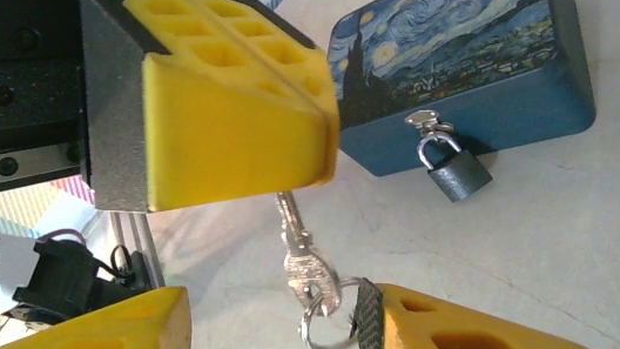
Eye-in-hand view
The forward offset of the small dark padlock from the gripper's fingertips along the gripper's pointing direction is 20.1cm.
From the end effector fingertips to the key it is 1.6cm.
The forward distance from the fingertips along the gripper's axis to the blue starry-painting tin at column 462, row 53 is 21.6cm.
The left/right displacement of the blue starry-painting tin relative to the tool tip is 12.0cm right.
The left-right offset of the small dark padlock with respect to the end effector is 12.2cm right.
